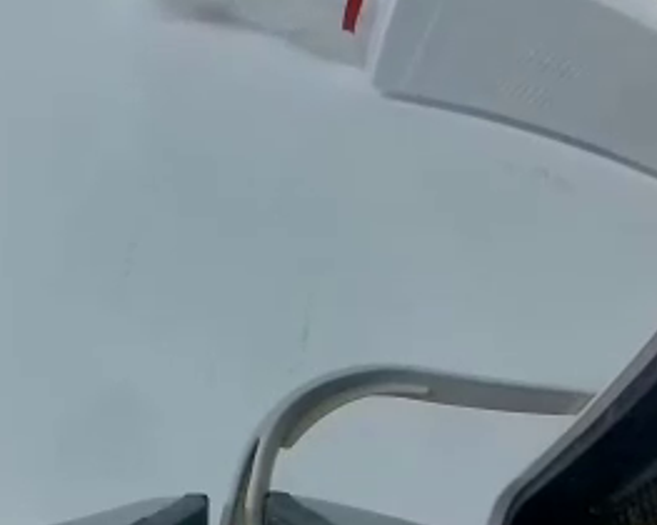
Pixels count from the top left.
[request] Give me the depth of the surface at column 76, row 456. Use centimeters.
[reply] It's roughly 45.6 centimeters from the lens.
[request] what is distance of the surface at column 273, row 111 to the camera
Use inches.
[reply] The surface at column 273, row 111 sits about 24.0 inches away.
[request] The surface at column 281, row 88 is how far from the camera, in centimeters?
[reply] It's roughly 62.0 centimeters from the lens.
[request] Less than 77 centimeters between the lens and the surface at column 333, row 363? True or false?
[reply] true
